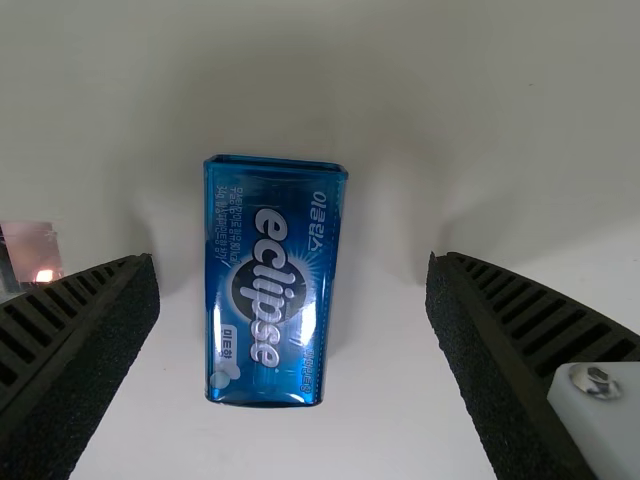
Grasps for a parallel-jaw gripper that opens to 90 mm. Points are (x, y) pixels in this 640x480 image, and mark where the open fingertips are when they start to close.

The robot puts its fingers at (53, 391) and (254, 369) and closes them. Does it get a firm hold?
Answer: No

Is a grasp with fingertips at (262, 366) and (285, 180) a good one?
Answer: No

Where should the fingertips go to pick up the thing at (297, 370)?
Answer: [[179, 272], [363, 283]]

